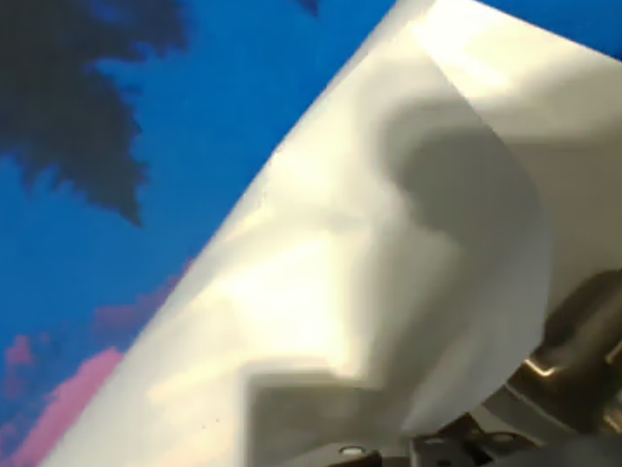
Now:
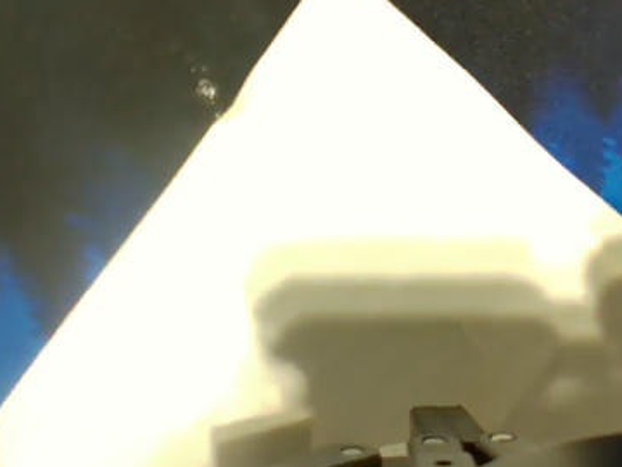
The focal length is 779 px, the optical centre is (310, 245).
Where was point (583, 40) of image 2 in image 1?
out of view
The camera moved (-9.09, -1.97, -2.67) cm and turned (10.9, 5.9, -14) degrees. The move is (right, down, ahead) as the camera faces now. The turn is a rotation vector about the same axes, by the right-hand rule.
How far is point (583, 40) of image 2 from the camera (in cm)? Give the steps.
Same point in image 1: out of view, so can't triangulate
Depth ≈ 27.3 cm
